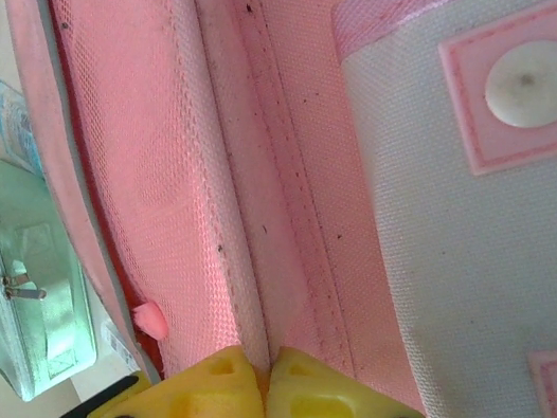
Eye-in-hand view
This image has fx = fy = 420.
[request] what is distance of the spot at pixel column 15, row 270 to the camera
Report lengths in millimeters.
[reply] 395
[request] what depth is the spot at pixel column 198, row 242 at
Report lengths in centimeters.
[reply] 9.2
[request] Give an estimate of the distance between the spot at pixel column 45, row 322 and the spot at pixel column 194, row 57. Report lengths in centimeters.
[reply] 43.1
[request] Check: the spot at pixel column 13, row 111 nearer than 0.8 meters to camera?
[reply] Yes.
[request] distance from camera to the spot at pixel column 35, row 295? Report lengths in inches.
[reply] 15.8
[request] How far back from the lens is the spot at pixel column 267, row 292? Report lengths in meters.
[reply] 0.089
